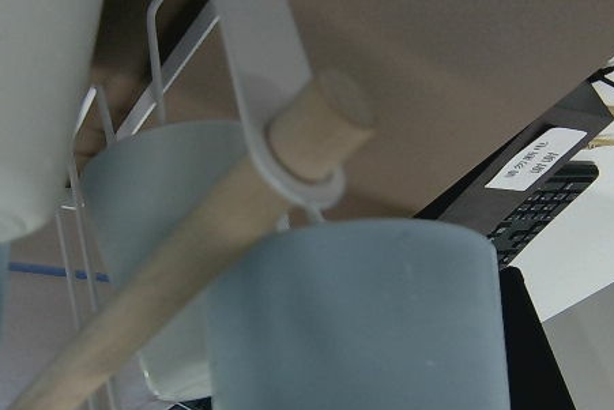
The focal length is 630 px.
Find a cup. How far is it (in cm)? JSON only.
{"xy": [360, 360], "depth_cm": 11.7}
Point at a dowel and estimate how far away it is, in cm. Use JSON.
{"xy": [317, 132], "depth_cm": 9.8}
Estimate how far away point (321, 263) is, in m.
0.121
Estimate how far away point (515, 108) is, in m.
0.405
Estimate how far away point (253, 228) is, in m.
0.112
